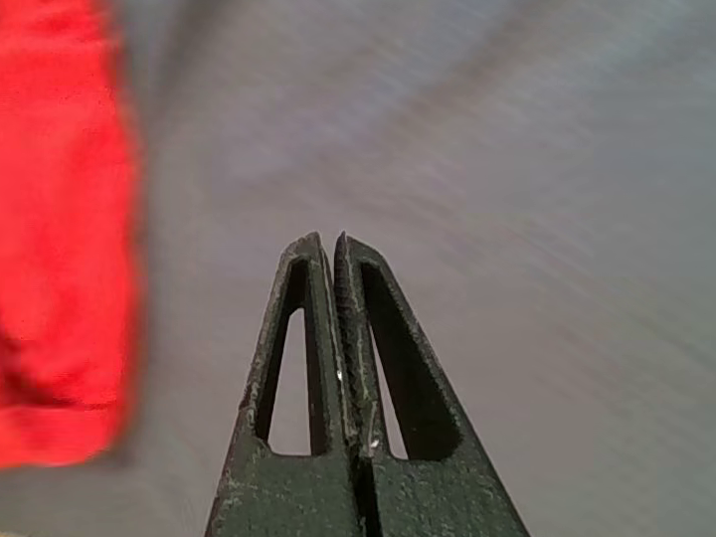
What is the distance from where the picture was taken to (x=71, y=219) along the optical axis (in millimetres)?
277

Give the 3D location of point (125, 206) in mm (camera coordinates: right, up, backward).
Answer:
(-104, 28, -275)

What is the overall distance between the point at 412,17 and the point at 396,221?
80mm

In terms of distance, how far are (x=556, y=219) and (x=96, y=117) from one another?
0.19 meters

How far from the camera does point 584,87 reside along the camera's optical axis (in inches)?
9.62

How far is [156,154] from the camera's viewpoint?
27.8cm

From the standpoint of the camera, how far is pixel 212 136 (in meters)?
0.27

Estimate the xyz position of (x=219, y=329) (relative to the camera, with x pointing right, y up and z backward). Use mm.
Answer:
(-65, -28, -294)

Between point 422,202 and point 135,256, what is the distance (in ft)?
0.44

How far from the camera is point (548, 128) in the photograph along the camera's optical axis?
250mm

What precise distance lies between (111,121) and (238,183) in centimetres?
6.1

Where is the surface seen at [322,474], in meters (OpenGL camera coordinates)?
(-0.004, -0.025, -0.079)

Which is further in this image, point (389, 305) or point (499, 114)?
point (499, 114)

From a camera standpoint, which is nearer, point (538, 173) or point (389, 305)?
point (389, 305)

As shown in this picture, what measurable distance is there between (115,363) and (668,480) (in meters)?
0.24

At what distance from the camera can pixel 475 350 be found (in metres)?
0.27

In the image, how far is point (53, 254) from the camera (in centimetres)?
28.0

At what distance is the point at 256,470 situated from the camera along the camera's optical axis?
0.256 ft

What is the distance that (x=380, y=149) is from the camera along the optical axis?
0.864ft

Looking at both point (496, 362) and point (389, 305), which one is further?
point (496, 362)

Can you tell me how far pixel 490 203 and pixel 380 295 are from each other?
15.8 cm
